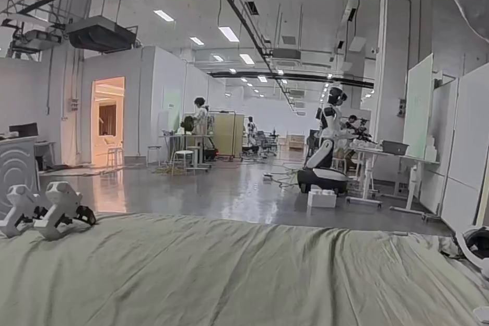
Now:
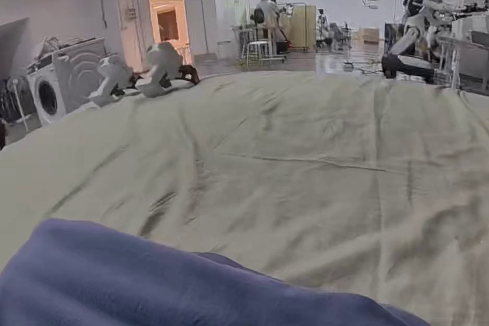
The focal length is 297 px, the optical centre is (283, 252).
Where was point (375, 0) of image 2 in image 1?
[303, 107]
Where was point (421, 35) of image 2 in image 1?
[337, 145]
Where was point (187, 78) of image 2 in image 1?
[83, 219]
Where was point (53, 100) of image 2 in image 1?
out of view
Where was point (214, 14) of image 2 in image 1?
[148, 118]
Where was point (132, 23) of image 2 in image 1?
[73, 114]
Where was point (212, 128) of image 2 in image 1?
[69, 319]
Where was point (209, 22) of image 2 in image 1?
[143, 125]
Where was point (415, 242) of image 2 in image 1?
out of view
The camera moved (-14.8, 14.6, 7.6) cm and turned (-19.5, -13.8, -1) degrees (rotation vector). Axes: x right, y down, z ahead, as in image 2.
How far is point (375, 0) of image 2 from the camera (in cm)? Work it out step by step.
In image 1: (303, 107)
Lens distortion: too large to triangulate
Depth: about 453.8 cm
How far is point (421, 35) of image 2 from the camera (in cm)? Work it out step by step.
In image 1: (337, 145)
Lens distortion: too large to triangulate
Depth: about 289.9 cm
